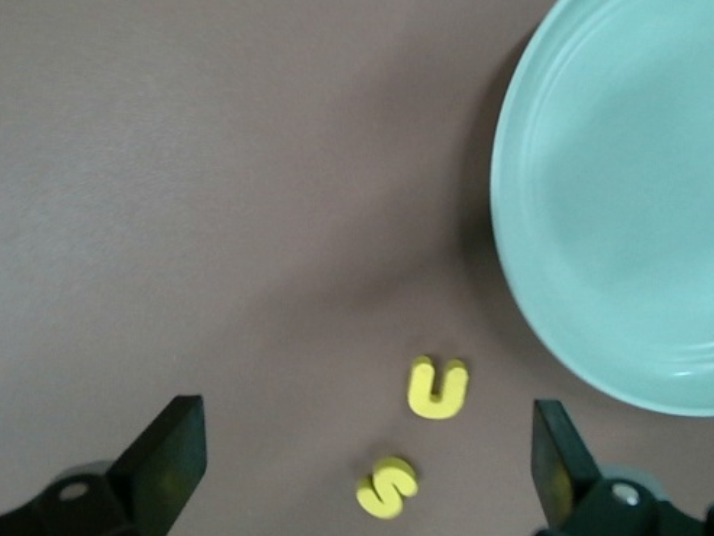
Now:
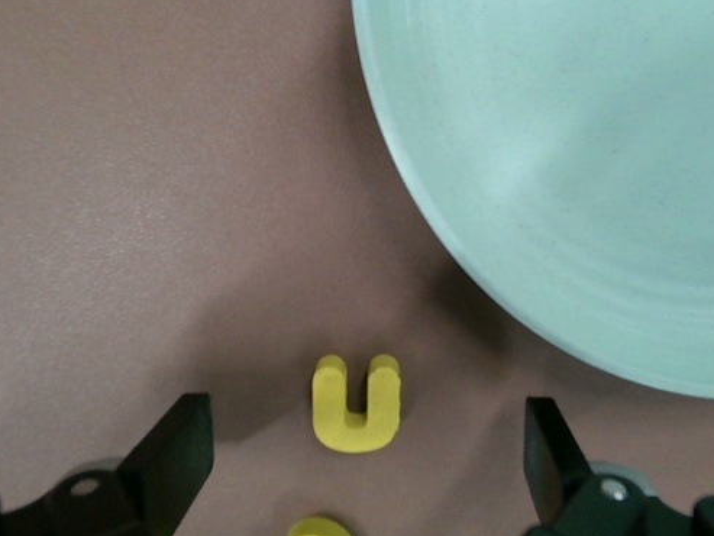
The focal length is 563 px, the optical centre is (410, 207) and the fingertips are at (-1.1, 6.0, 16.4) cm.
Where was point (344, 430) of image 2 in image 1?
[427, 403]
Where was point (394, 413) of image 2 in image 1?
[461, 397]
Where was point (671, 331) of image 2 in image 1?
[638, 368]
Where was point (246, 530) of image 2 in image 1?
[348, 460]
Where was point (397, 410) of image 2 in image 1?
[463, 395]
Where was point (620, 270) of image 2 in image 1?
[610, 326]
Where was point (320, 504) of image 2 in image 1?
[399, 450]
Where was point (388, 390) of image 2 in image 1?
[459, 382]
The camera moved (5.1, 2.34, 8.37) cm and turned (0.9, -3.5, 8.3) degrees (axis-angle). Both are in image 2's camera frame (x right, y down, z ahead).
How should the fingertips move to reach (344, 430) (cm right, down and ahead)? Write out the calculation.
Match in image 1: (427, 403)
Lens distortion: small
Without the rotation = (427, 403) rotated by (-0.9, 3.5, -8.3) degrees = (491, 407)
Disparity in x = 491 − 344 = 147 px
Pixels from centre = 491 − 410 = 81 px
Depth = (focal length × move right − pixels from centre × move ahead) ÷ disparity = (563 × 5.1 − 81 × 8.37) ÷ 147 = (2871.3 − 677.97) ÷ 147 = 2193.33 ÷ 147 = 14.9 cm
Right of the camera = (x − centre x) × depth ÷ focal length = (344 − 410) × 14.9 ÷ 563 = -1.7 cm
Down from the camera = (y − centre y) × depth ÷ focal length = (430 − 207) × 14.9 ÷ 563 = 5.9 cm
Offset = (right, down, depth) − fingertips = (-1.7, 5.9, 14.9) − (-1.1, 6.0, 16.4) = (-0.6, -0.1, -1.5) cm
Would closing now pinch that exact spot? yes
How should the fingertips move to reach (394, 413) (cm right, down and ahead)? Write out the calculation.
Match in image 1: (461, 397)
Lens distortion: small
Without the rotation = (461, 397) rotated by (-0.9, 3.5, -8.3) degrees = (524, 397)
Disparity in x = 524 − 394 = 130 px
Pixels from centre = 524 − 410 = 114 px
Depth = (focal length × move right − pixels from centre × move ahead) ÷ disparity = (563 × 5.1 − 114 × 8.37) ÷ 130 = (2871.3 − 954.18) ÷ 130 = 1917.12 ÷ 130 = 14.7 cm
Right of the camera = (x − centre x) × depth ÷ focal length = (394 − 410) × 14.7 ÷ 563 = -0.4 cm
Down from the camera = (y − centre y) × depth ÷ focal length = (413 − 207) × 14.7 ÷ 563 = 5.4 cm
Offset = (right, down, depth) − fingertips = (-0.4, 5.4, 14.7) − (-1.1, 6.0, 16.4) = (0.7, -0.6, -1.7) cm
Would closing now pinch that exact spot? yes
